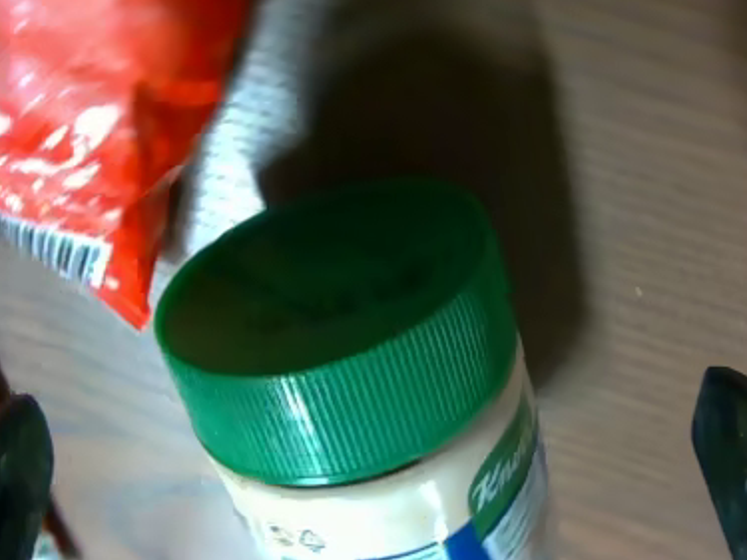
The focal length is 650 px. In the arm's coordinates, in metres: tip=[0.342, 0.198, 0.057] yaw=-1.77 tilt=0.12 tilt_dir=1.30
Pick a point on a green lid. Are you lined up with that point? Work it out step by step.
Green lid: pixel (331, 331)
Where the gripper would land: (356, 420)
Gap right in the image ≈ -0.006 m
Gap up in the image ≈ 0.009 m
Image right, in the arm's axes = (cos(yaw), sin(yaw)) = (cos(-1.77), sin(-1.77)) = (-0.198, -0.980)
Image up, in the arm's axes = (-sin(yaw), cos(yaw)) = (0.980, -0.198)
Move = gap right × image right + gap up × image up = -0.006 × (-0.198, -0.980) + 0.009 × (0.980, -0.198) = (0.010, 0.004) m
Goal = tip + move = (0.342, 0.198) + (0.010, 0.004) = (0.352, 0.202) m
Distance to move = √(0.010² + 0.004²) = 0.011 m
Lined up (within 0.02 m)? 0.011 < 0.02, so yes
